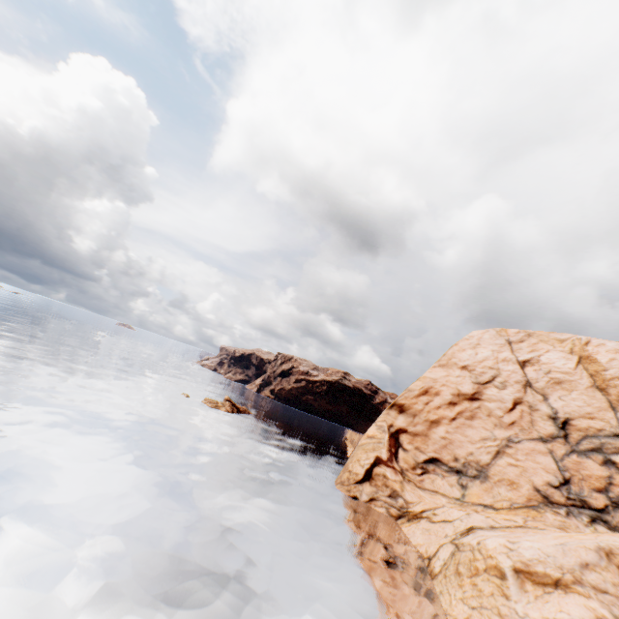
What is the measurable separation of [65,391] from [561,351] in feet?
204

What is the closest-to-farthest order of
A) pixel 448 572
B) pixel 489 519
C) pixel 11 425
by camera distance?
1. pixel 448 572
2. pixel 11 425
3. pixel 489 519

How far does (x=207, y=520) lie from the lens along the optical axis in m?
19.2

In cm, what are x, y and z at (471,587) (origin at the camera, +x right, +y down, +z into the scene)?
(944, 1620, 1803)

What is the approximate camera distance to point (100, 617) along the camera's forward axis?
11.0m

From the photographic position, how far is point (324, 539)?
71.8ft

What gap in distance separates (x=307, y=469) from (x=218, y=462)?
12.1m

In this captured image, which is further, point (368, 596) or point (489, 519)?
point (489, 519)

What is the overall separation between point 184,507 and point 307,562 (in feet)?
27.3

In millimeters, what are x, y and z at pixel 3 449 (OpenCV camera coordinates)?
(-19117, 8728, 19328)

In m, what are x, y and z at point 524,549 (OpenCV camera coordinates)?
(12.49, 13.95, 17.97)

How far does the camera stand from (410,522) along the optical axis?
94.7 feet

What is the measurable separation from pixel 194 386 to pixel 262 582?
61.0 m

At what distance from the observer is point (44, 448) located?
21109 mm

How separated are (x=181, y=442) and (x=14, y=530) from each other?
18.5 meters

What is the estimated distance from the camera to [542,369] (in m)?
41.0

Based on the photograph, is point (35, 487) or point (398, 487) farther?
point (398, 487)

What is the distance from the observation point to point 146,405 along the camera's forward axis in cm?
4084

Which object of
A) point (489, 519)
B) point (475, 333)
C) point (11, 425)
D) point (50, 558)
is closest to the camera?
point (50, 558)

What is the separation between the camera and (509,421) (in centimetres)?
3847

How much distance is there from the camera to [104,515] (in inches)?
647

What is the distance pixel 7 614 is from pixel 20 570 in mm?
2076

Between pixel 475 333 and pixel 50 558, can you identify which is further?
pixel 475 333
